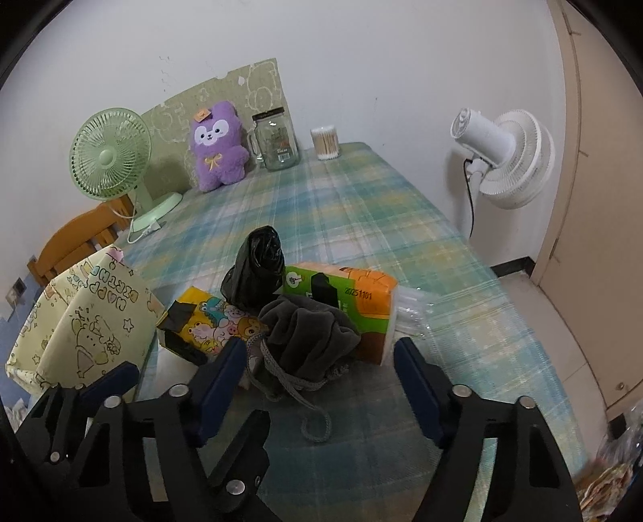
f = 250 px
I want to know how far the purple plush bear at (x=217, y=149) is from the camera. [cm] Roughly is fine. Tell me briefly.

48 cm, roughly.

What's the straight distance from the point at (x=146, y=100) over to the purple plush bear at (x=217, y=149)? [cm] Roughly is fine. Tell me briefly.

Approximately 31 cm.

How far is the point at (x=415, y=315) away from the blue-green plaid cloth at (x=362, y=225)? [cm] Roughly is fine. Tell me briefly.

Close to 14 cm.

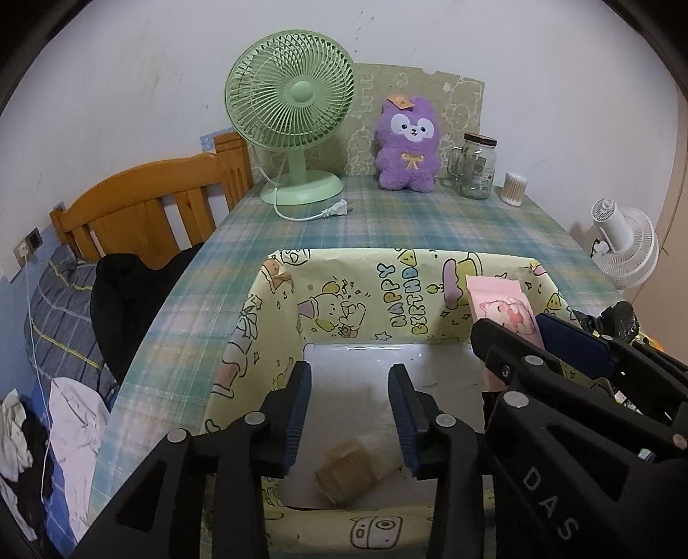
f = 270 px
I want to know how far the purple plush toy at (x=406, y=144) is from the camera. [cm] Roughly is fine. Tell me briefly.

45 cm, roughly.

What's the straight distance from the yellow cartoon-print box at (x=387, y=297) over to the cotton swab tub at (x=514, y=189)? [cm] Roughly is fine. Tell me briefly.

Approximately 52 cm.

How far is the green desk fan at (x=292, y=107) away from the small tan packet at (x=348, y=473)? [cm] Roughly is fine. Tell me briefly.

Close to 43 cm.

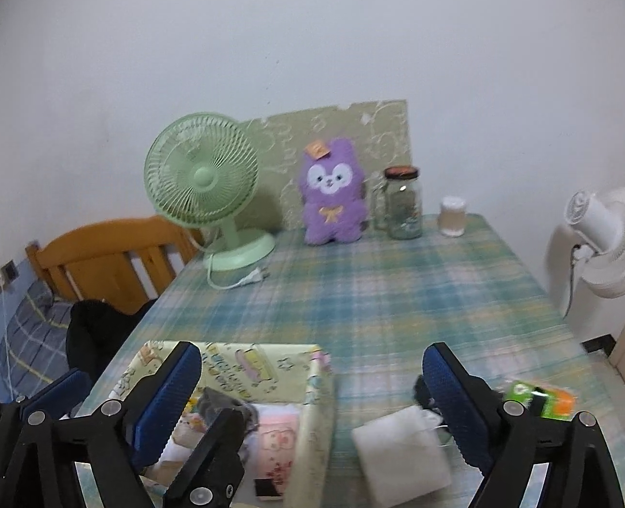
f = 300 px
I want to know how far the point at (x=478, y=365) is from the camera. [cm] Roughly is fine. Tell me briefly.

29 cm, roughly.

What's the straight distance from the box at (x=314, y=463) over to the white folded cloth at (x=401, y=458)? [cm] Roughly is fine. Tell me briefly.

Approximately 9 cm.

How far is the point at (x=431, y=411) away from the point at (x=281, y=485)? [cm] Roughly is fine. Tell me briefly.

Close to 16 cm.

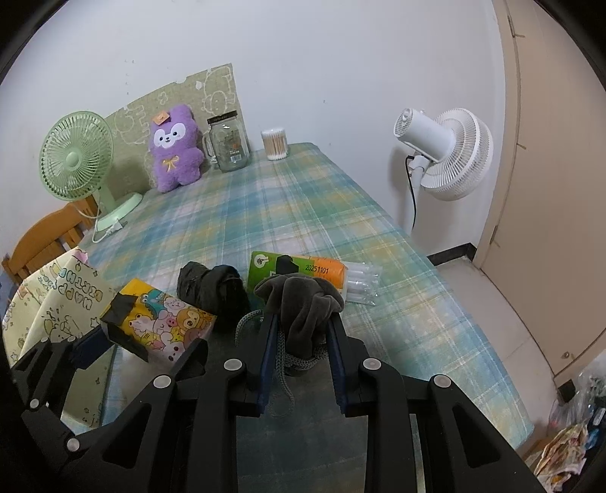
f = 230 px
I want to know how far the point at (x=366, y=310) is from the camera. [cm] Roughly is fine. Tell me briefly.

18 cm, roughly.

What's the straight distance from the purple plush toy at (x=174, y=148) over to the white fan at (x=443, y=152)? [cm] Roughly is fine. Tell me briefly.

Approximately 67 cm.

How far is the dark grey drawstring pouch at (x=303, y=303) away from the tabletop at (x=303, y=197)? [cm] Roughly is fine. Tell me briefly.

Close to 25 cm.

